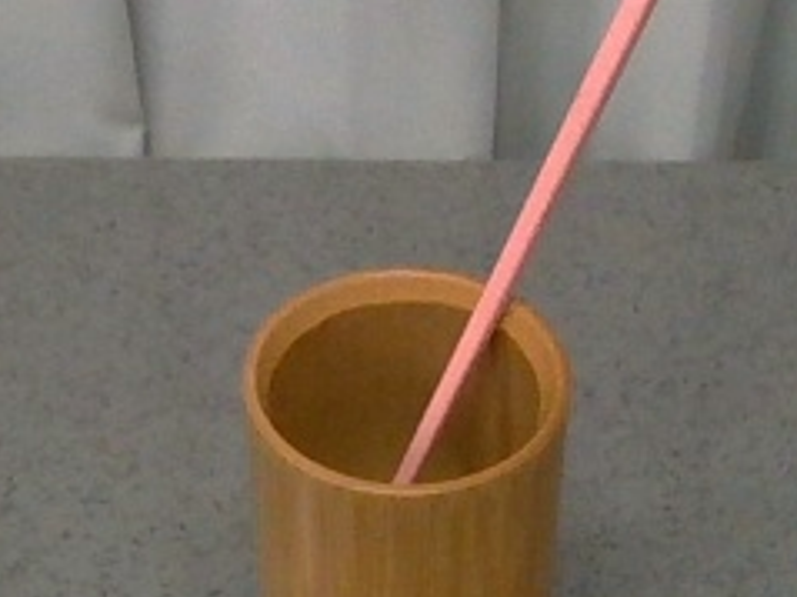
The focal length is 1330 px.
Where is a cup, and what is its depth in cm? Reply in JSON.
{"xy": [405, 595], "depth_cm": 30.9}
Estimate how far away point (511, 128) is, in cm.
67.1
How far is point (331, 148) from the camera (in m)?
0.64
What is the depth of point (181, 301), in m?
0.55
